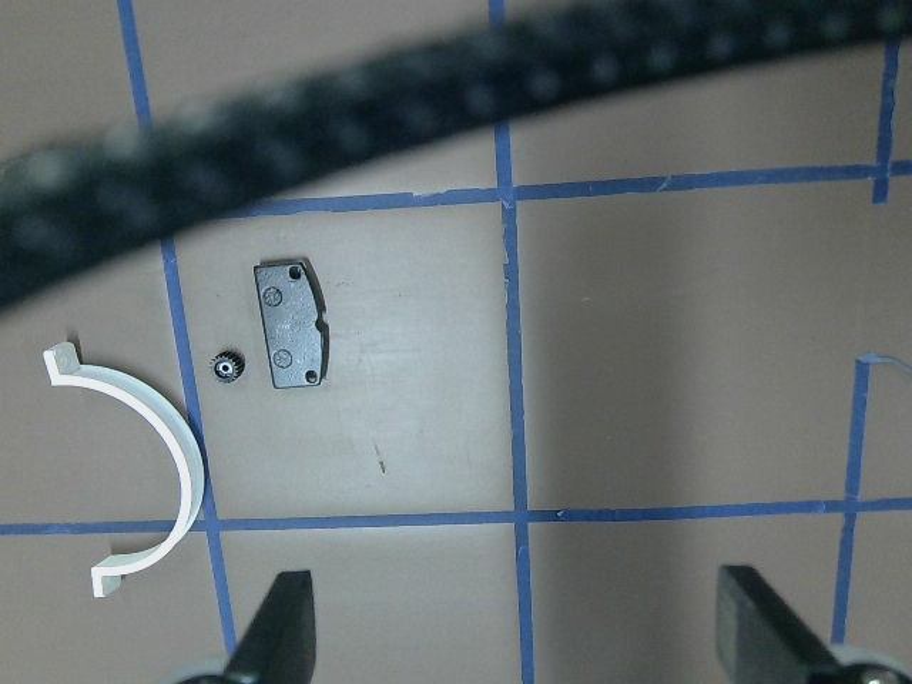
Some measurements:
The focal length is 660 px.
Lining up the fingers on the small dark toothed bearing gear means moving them 184 mm left and 7 mm up.
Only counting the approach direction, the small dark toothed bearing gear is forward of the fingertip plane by 318 mm.
